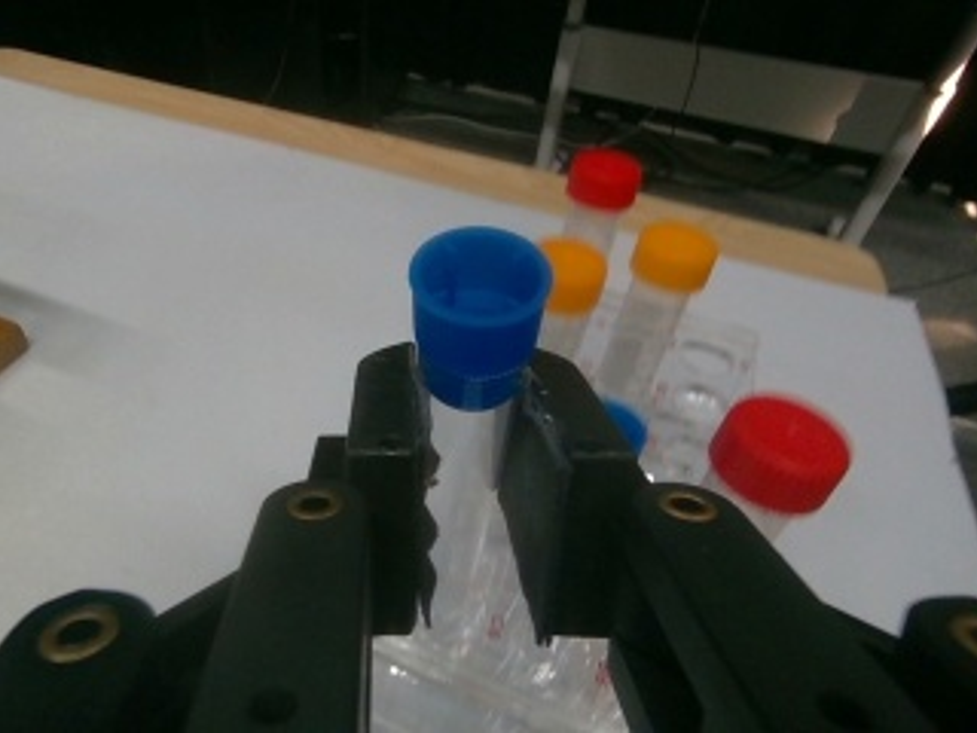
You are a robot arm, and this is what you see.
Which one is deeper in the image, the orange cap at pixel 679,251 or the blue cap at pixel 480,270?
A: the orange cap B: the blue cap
A
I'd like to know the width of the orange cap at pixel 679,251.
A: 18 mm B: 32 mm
A
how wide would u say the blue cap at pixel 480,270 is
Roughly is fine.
13 mm
